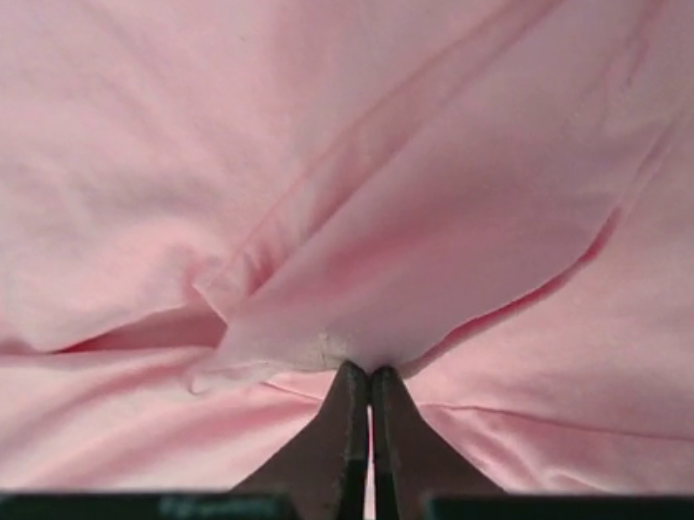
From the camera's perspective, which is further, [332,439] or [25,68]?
[25,68]

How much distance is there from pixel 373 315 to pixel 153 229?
84mm

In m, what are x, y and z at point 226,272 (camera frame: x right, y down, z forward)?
(-0.040, 0.004, 0.220)

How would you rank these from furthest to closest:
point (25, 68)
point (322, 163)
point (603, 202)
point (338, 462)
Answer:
point (25, 68) > point (322, 163) > point (603, 202) > point (338, 462)

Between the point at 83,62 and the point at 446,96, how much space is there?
4.47 inches

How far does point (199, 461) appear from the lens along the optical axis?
0.267 meters

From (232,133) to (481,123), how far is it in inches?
2.98

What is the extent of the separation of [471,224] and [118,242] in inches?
4.87

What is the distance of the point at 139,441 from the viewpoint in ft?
0.905

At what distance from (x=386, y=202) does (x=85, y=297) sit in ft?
0.418

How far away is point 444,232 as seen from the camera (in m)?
0.187

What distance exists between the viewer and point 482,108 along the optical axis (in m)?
0.171

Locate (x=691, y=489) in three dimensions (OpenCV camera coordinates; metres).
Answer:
(0.108, 0.072, 0.193)

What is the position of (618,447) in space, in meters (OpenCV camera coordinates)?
(0.087, 0.060, 0.201)

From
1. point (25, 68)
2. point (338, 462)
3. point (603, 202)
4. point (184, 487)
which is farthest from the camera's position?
point (184, 487)

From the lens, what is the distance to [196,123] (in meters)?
0.203

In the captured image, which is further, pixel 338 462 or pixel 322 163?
pixel 322 163

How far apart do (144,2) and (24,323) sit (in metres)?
0.141

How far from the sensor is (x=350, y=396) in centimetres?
11.9

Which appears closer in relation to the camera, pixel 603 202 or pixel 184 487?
pixel 603 202

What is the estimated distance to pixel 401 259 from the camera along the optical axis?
192mm

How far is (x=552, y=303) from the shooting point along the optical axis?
19.3cm

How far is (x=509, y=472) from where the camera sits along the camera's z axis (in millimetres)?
212
